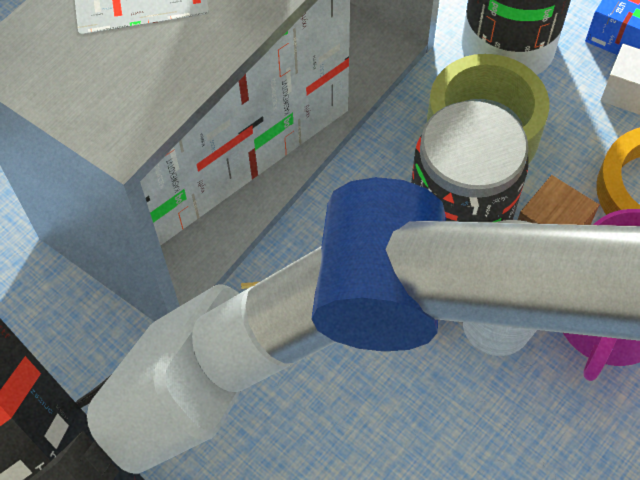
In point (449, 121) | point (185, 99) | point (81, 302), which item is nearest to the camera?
point (185, 99)

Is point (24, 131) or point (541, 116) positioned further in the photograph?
point (541, 116)

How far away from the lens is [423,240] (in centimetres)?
44.6

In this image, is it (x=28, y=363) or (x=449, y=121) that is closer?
(x=28, y=363)

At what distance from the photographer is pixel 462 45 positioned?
916mm

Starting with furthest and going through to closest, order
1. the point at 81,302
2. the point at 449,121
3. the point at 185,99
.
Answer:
the point at 81,302 > the point at 449,121 > the point at 185,99

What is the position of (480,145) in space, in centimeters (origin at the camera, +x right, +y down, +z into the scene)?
(11.3, -6.7, 69.5)

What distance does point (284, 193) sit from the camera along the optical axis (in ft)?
2.72

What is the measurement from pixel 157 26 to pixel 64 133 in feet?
0.32

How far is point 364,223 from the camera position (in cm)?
46.4

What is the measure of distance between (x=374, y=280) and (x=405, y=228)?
30mm

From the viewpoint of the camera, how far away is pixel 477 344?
0.76m

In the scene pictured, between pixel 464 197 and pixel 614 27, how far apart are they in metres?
0.30

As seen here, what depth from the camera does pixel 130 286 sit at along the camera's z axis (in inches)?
29.57

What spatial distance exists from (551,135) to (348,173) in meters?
0.18

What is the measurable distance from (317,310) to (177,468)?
31.6 centimetres

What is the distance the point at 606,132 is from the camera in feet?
2.85

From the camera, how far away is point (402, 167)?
0.85m

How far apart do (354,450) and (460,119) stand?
0.26m

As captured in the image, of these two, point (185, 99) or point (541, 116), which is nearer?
point (185, 99)

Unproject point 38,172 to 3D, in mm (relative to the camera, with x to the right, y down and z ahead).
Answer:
(-194, -46, 678)

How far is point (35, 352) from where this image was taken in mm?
774

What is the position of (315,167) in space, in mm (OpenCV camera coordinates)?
(-4, -62, 842)
